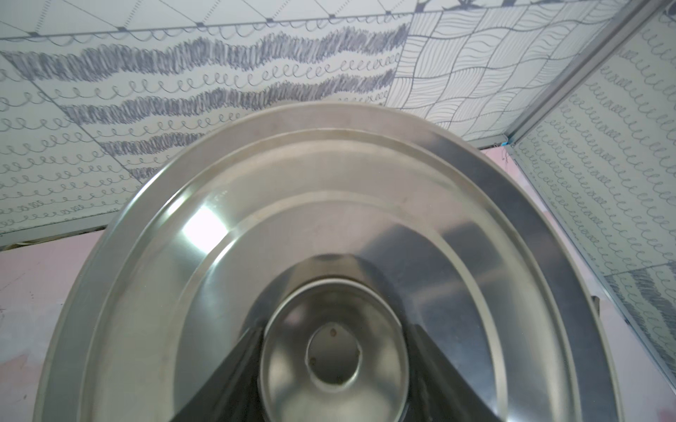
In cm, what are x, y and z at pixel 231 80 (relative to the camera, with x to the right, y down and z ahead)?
(-12.5, -14.4, 29.1)

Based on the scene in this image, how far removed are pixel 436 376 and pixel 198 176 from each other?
13.3cm

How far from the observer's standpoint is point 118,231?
0.119 metres

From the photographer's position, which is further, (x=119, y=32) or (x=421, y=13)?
(x=421, y=13)

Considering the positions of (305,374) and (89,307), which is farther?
(89,307)

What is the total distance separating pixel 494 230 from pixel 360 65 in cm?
27.9

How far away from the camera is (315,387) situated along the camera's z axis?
0.213 feet

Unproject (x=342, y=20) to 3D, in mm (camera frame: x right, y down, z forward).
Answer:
(11, -198, 271)

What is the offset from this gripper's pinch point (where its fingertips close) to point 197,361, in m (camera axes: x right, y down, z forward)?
(-0.065, 0.019, 0.017)

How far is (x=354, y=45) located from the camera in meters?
0.299

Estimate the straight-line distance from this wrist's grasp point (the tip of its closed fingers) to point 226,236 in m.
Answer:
0.076

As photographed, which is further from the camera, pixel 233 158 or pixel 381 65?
pixel 381 65

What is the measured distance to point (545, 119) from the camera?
1.771 feet

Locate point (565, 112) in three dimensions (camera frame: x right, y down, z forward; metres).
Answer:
(0.491, -0.185, 0.501)

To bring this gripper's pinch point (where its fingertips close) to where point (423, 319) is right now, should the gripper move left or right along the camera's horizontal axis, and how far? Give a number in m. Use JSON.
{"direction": "right", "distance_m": 0.042}

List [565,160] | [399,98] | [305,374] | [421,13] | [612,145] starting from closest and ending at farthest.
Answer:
1. [305,374]
2. [421,13]
3. [399,98]
4. [612,145]
5. [565,160]

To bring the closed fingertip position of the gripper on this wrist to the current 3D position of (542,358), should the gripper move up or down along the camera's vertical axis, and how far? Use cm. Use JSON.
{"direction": "down", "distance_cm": 1.7}

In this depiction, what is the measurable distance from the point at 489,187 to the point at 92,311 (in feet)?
0.685

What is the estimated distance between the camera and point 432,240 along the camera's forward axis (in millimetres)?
128

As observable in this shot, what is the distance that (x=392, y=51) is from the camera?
0.321m

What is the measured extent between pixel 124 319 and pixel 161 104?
267 millimetres

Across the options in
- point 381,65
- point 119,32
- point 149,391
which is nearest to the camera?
point 149,391

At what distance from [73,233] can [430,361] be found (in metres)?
0.576

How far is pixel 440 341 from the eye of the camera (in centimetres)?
10.9

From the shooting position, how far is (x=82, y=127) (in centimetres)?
28.7

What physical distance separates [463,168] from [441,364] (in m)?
0.098

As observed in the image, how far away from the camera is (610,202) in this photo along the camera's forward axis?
45.9 cm
